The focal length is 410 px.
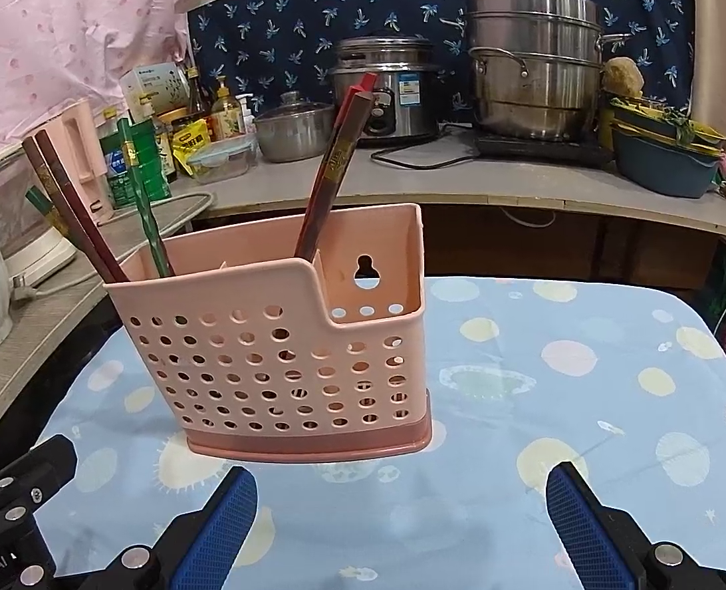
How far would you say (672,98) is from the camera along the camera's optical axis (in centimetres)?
74.5

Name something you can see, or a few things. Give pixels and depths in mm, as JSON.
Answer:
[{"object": "steel steamer pot", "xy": [534, 62], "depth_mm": 621}, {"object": "pink perforated utensil holder", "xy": [294, 355], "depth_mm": 217}, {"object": "blue planet-print tablecloth", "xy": [534, 515], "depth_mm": 199}]

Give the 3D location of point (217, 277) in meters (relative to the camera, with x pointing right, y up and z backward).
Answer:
(-0.071, 0.010, -0.192)

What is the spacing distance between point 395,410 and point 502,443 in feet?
0.255

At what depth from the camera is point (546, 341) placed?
13.00 inches

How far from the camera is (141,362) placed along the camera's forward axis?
1.254ft

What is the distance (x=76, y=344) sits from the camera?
0.427 meters

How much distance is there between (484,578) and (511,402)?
0.446ft

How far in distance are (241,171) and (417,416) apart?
74.6 cm

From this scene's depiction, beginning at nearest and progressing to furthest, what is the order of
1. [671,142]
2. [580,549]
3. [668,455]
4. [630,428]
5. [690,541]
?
[580,549] < [690,541] < [668,455] < [630,428] < [671,142]

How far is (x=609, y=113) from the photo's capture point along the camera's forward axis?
72.9 cm

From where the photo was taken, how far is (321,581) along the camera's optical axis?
7.26 inches

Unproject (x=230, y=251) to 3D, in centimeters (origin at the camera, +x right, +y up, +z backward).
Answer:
(-8.5, 3.0, -25.6)

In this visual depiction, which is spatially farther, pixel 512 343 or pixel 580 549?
pixel 512 343

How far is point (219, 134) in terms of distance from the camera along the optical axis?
0.999 m

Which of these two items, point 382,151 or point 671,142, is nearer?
point 671,142

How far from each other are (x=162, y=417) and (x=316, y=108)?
740 mm

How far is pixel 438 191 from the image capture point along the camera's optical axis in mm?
597
